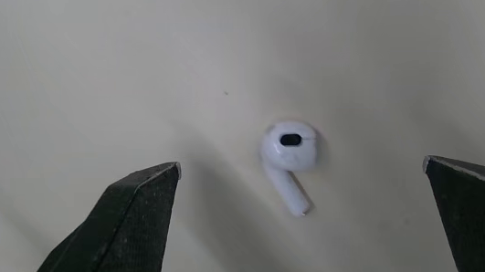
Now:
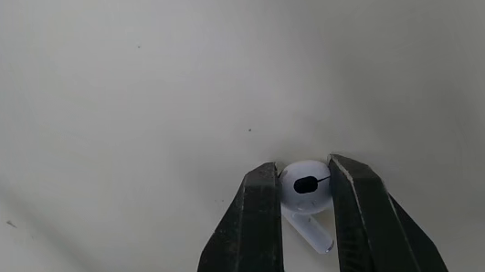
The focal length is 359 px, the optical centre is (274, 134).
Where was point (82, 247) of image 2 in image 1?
[46, 232]
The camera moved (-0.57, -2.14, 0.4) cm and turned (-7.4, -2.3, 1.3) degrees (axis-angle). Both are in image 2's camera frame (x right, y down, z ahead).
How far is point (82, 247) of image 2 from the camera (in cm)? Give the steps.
Match in image 1: (46, 232)
Lens distortion: small
With the camera's turn undone = (46, 232) rotated by (7.4, 2.3, -1.3) degrees = (73, 187)
Shift in y = 187 − 247 = -60 px
Pixels from centre = 187 − 134 = 53 px
Depth = (focal length × move down − pixels from centre × move ahead) / shift = (359 × (-2.14) − 53 × 0.4) / (-60) = (-768.26 − 21.2) / (-60) = -789.46 / (-60) = 13.2 cm
